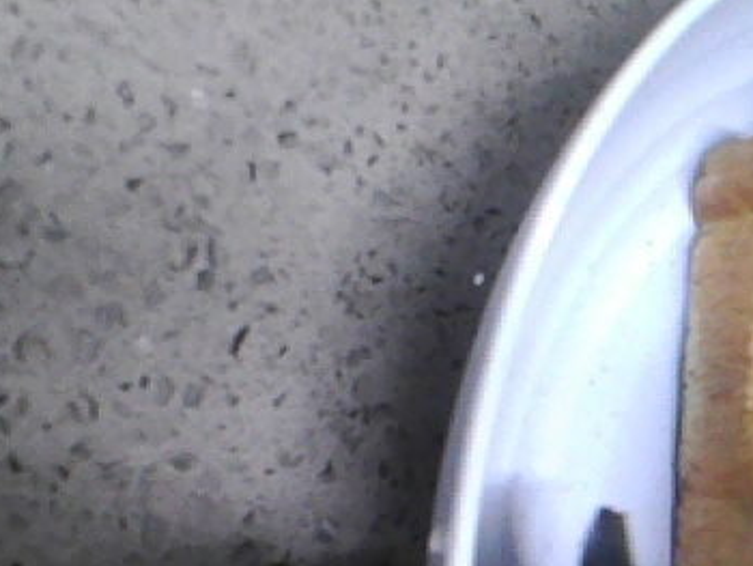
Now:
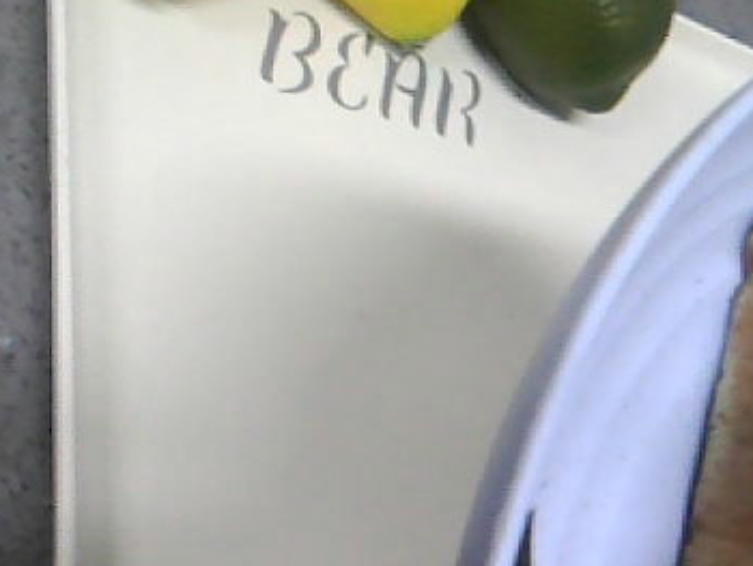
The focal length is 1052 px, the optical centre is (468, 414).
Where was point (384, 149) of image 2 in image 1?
out of view
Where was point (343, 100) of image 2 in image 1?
out of view
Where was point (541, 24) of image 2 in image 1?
out of view
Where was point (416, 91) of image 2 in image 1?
out of view
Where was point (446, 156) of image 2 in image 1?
out of view
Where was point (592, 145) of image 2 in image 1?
out of view
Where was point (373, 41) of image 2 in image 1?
out of view
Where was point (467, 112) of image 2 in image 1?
out of view
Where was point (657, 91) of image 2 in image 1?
out of view
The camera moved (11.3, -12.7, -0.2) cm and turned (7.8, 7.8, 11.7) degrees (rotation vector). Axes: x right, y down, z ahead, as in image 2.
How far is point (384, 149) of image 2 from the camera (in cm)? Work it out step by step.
Match in image 1: out of view, so can't triangulate
Estimated depth ~ 32.5 cm
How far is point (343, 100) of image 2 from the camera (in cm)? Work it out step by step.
Match in image 1: out of view, so can't triangulate
Estimated depth ~ 32.1 cm
